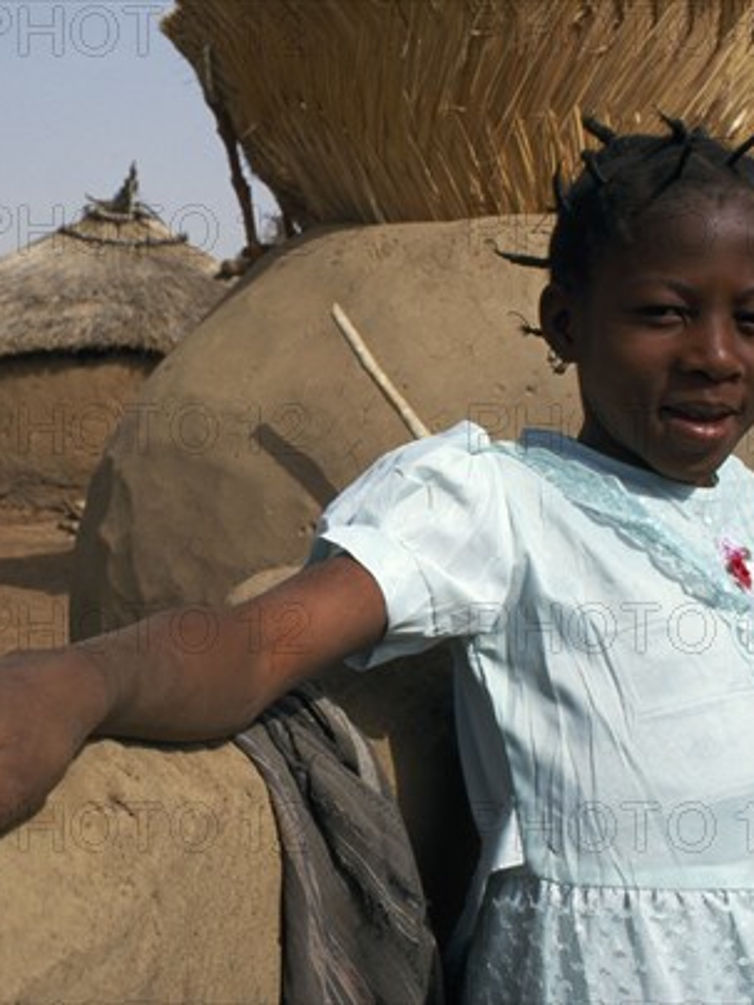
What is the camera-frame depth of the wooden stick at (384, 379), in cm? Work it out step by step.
Opposite edges: (330, 307), (423, 438)
Real span across the line of sight ≈ 27.4 cm
Apparent span = sqrt((423 - 330)^2 + (438 - 307)^2) = 161 px
Focal length ≈ 1210 px
Depth = focal length * real span / apparent span = 1210 * 27.4 / 161 = 205.9 cm
